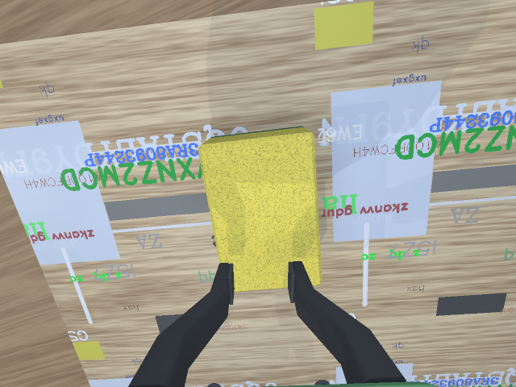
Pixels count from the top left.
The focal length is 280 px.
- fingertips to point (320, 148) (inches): 4
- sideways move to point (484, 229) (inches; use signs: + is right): +7
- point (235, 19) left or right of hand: left
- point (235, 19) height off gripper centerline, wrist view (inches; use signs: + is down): -6
